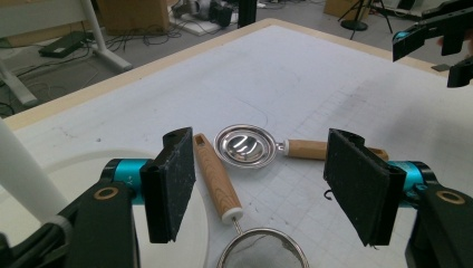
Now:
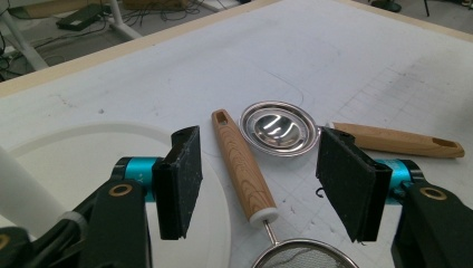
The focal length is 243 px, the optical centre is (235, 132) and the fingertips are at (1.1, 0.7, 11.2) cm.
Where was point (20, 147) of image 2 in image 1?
[32, 174]
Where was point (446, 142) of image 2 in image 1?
[376, 150]
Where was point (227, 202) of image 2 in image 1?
[205, 209]
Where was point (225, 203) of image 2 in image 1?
[204, 210]
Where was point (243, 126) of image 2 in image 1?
[217, 146]
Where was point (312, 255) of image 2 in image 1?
[268, 239]
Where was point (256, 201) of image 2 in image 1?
[226, 203]
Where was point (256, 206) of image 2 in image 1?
[225, 207]
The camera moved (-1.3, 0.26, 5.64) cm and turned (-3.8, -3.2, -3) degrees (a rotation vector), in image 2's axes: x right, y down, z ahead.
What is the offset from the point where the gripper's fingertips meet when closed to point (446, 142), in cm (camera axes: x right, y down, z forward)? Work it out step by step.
Same point in image 1: (376, 150)
Lens distortion: small
Corrected for the turn = (376, 150) rotated by (3.8, 3.2, 3) degrees = (393, 142)
Disparity in x = 393 − 446 = -53 px
Pixels from centre = 393 − 235 = 158 px
Depth = (focal length × move right − pixels from centre × move ahead) ÷ disparity = (243 × (-1.3) − 158 × 5.64) ÷ (-53) = (-315.9 − 891.12) ÷ (-53) = -1207.02 ÷ (-53) = 22.8 cm
Right of the camera ≈ 20.1 cm
Down from the camera ≈ 0.9 cm
From the fingertips = (right, down, depth) − fingertips = (20.1, 0.9, 22.8) − (1.1, 0.7, 11.2) = (19.0, 0.2, 11.6) cm
Between the fingers? no
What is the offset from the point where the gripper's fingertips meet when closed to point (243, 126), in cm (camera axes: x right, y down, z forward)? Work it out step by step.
Same point in image 1: (217, 146)
Lens distortion: small
Corrected for the turn = (217, 146) rotated by (3.8, 3.2, 3) degrees = (230, 129)
Disparity in x = 230 − 243 = -13 px
Pixels from centre = 230 − 235 = -5 px
Depth = (focal length × move right − pixels from centre × move ahead) ÷ disparity = (243 × (-1.3) − (-5) × 5.64) ÷ (-13) = (-315.9 − (-28.2)) ÷ (-13) = -287.7 ÷ (-13) = 22.1 cm
Right of the camera = (x − centre x) × depth ÷ focal length = (243 − 235) × 22.1 ÷ 243 = 0.7 cm
Down from the camera = (y − centre y) × depth ÷ focal length = (126 − 132) × 22.1 ÷ 243 = -0.5 cm
From the fingertips = (right, down, depth) − fingertips = (0.7, -0.5, 22.1) − (1.1, 0.7, 11.2) = (-0.4, -1.2, 10.9) cm
Between the fingers? no
